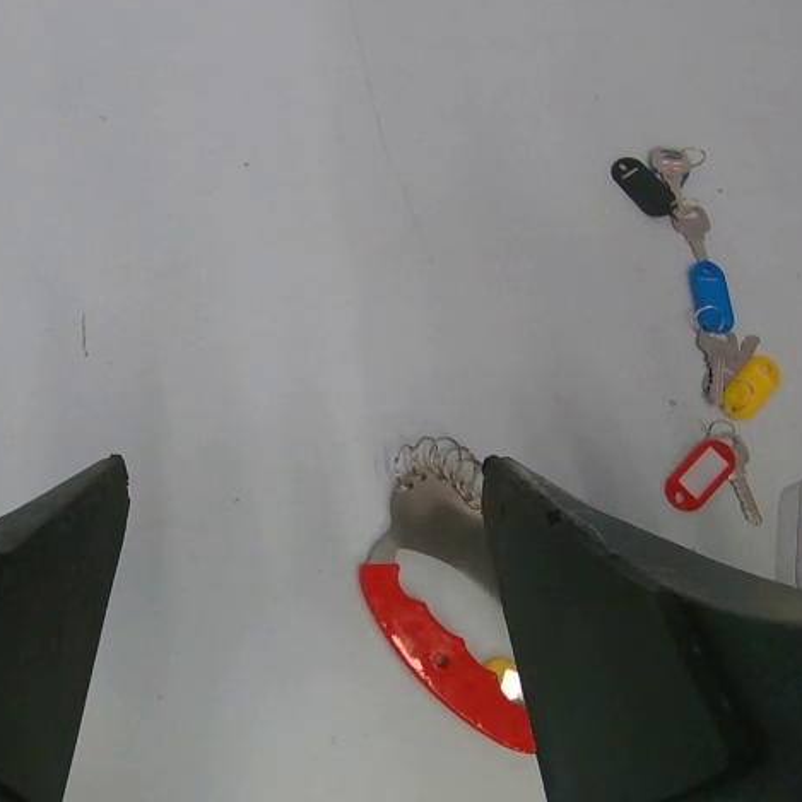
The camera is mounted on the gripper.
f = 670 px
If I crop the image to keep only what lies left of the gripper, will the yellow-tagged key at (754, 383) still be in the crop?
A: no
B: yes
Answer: A
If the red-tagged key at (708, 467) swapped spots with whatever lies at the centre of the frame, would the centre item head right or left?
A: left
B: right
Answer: B
